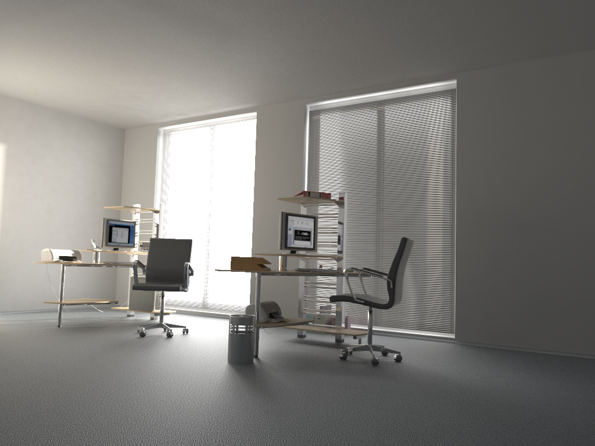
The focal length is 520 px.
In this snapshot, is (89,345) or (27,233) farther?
(27,233)

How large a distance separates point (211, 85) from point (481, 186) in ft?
11.3

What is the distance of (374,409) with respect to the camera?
2.90m

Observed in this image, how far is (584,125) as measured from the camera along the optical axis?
16.6 feet

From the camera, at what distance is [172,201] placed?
8.31 m

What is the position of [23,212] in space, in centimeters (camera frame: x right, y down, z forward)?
(-387, -15, 728)

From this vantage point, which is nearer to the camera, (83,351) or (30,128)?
(83,351)

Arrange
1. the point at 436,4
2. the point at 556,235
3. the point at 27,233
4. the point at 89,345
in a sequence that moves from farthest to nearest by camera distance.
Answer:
the point at 27,233 > the point at 556,235 > the point at 89,345 > the point at 436,4

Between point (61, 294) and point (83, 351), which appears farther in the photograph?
point (61, 294)

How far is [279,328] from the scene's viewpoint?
6.35 metres

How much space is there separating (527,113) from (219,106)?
4.03m

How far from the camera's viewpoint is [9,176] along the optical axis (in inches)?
280

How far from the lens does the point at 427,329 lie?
5801mm

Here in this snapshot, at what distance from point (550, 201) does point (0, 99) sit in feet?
23.0

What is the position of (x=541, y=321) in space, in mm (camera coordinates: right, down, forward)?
(2423, 979, 5122)

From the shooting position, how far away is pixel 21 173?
7.27 m

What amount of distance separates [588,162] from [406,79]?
216 centimetres

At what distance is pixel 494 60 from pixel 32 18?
4566 mm

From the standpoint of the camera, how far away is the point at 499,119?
5.50 m

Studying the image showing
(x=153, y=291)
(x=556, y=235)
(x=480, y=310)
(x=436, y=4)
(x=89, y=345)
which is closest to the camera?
(x=436, y=4)

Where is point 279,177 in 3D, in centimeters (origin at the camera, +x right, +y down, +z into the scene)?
(-24, -61, 698)

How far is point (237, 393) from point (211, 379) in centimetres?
41

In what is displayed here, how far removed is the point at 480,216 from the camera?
5.52 metres
